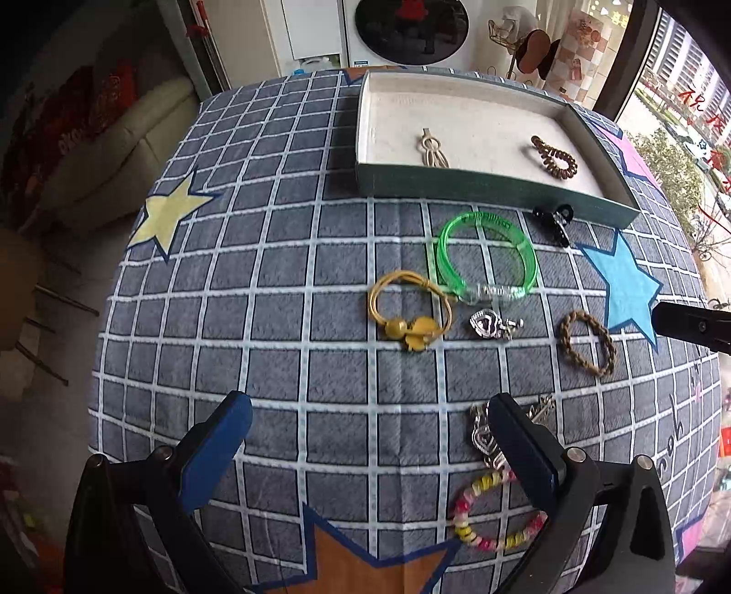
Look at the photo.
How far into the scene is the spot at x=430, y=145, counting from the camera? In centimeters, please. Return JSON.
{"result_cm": 22.9}
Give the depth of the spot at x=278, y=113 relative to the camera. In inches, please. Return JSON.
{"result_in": 11.0}
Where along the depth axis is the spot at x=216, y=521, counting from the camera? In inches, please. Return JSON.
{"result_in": 5.3}
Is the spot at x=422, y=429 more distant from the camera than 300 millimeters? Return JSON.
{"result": false}
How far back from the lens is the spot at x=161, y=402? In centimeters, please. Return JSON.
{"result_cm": 16.4}
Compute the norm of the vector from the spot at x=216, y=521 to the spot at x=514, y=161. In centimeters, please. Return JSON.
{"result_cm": 40.0}
